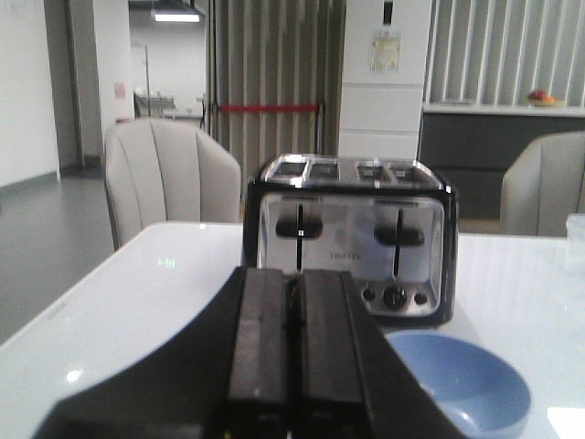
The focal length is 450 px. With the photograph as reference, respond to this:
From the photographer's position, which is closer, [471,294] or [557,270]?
[471,294]

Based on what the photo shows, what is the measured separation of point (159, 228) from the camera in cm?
92.2

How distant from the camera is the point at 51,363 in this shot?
46.4 centimetres

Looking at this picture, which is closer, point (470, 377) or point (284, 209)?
point (470, 377)

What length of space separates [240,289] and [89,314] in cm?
54.0

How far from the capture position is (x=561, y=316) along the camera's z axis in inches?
23.57

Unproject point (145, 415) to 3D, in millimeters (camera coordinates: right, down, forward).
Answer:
(-20, 29, 60)

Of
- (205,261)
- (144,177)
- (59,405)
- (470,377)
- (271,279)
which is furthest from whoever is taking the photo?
(144,177)

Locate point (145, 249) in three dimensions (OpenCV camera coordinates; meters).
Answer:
(-0.261, 0.089, 0.796)

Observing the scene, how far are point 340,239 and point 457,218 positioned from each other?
13.6cm

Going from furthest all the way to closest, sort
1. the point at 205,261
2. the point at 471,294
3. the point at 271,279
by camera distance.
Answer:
1. the point at 205,261
2. the point at 471,294
3. the point at 271,279

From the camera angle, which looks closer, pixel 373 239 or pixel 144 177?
pixel 373 239

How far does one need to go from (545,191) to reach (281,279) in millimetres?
1779

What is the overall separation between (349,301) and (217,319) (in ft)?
0.098

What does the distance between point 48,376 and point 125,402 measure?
0.462 metres

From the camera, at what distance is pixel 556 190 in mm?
1624

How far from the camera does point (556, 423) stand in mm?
403

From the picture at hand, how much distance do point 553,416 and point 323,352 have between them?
17.29 inches

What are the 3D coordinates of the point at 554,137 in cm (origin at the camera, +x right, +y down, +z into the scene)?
(94.3, -22.2, 163.3)

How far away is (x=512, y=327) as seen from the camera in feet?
1.866

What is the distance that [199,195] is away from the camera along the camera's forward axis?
5.462 feet

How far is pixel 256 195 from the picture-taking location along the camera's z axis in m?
0.528

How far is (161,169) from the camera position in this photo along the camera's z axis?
1606 millimetres
